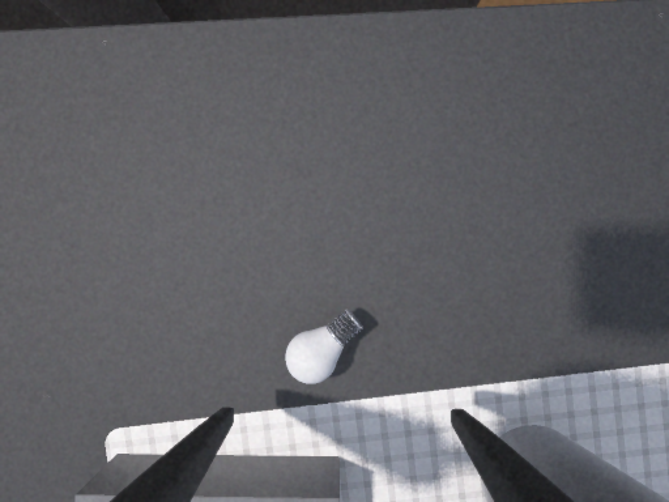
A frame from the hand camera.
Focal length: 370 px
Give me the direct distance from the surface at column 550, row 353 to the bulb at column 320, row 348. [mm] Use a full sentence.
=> Between the surface at column 550, row 353 and the bulb at column 320, row 348, the distance is 111 millimeters.
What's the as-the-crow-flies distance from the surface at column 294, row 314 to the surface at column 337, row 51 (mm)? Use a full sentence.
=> distance from the surface at column 294, row 314 to the surface at column 337, row 51 is roughly 124 millimeters
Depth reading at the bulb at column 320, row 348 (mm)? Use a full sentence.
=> The camera is separated from the bulb at column 320, row 348 by 156 millimeters.
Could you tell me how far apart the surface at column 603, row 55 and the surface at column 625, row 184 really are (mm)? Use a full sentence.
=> Measured point to point, the surface at column 603, row 55 and the surface at column 625, row 184 are 61 millimeters apart.
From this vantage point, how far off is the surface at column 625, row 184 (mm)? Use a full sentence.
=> The range from the camera to the surface at column 625, row 184 is 173 millimeters.
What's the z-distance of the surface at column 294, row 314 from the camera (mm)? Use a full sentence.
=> From the look of it, the surface at column 294, row 314 is 176 millimeters from the camera.
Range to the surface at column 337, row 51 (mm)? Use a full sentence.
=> In camera coordinates, the surface at column 337, row 51 has a depth of 172 millimeters.
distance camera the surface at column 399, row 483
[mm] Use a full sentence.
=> The range from the camera to the surface at column 399, row 483 is 178 millimeters.
